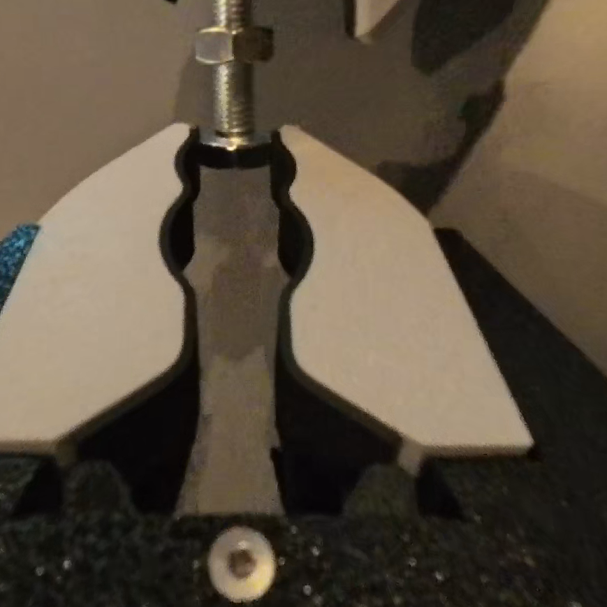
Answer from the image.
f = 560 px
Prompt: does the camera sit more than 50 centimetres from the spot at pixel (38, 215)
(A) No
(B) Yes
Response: (A) No

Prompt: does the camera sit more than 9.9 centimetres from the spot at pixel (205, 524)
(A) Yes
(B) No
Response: (B) No

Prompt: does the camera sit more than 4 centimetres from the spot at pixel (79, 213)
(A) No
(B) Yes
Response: (B) Yes

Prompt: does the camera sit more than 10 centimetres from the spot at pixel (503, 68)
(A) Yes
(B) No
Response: (A) Yes

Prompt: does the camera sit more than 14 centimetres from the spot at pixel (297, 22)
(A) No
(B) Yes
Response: (B) Yes

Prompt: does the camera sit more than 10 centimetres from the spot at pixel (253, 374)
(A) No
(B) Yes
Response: (B) Yes

